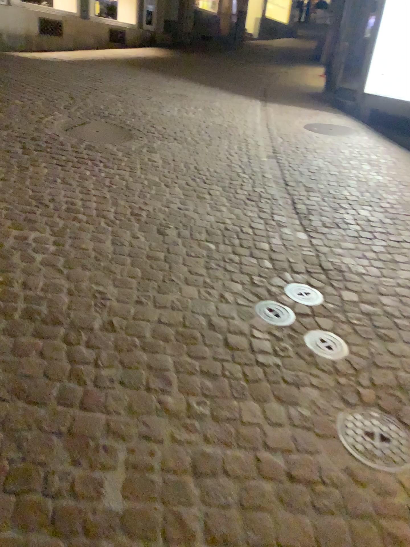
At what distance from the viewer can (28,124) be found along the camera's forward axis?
13.4 ft

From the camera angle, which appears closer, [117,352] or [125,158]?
[117,352]

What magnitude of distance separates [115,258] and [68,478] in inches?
49.7

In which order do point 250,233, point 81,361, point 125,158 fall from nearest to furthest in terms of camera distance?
point 81,361 < point 250,233 < point 125,158

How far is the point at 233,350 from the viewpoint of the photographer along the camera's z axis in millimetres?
1944

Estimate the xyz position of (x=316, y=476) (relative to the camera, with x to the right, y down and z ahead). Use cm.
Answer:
(36, 68, 148)

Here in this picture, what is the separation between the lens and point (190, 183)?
11.7 ft

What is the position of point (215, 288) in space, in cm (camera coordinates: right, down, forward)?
(6, 11, 233)

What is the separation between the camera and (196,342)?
1948 millimetres

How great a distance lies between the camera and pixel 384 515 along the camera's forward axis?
140cm

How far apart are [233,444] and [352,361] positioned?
30.4 inches

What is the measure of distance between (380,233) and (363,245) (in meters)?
0.31

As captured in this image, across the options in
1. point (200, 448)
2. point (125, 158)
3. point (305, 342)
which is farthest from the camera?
point (125, 158)

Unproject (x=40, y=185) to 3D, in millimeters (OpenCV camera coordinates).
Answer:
(-1077, -537, 2986)

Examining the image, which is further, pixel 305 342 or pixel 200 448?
pixel 305 342

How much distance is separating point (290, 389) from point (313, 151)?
12.3ft

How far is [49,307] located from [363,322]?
1.52m

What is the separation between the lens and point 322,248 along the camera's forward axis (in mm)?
2965

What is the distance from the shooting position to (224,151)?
448 centimetres

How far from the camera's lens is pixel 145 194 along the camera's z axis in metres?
3.20

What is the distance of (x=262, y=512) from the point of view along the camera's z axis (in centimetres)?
133

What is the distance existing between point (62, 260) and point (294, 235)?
1559mm

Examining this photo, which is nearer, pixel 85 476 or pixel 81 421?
pixel 85 476
